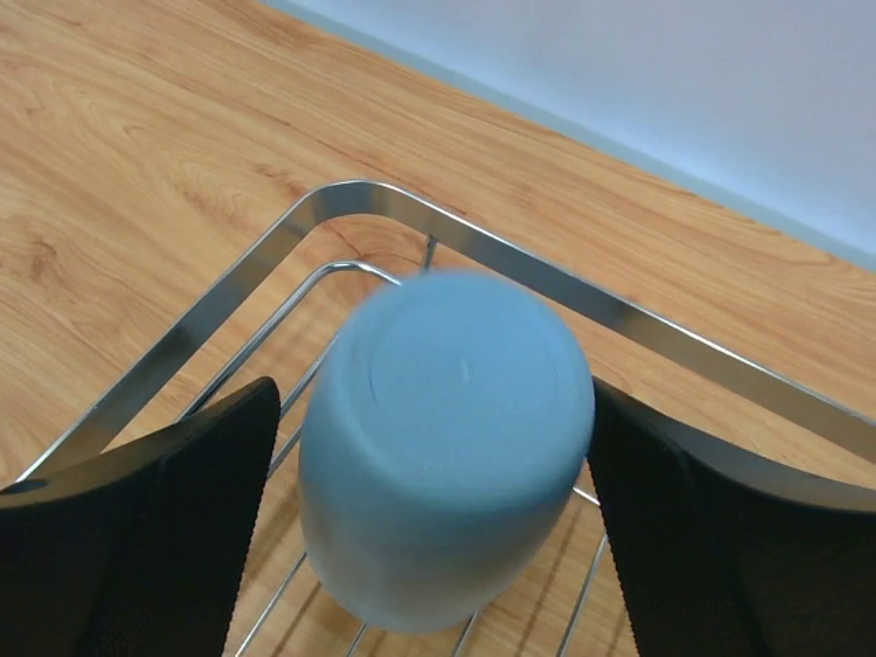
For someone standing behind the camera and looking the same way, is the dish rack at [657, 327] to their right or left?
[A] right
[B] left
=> [A] right
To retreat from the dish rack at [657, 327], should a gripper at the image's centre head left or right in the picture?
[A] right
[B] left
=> [B] left
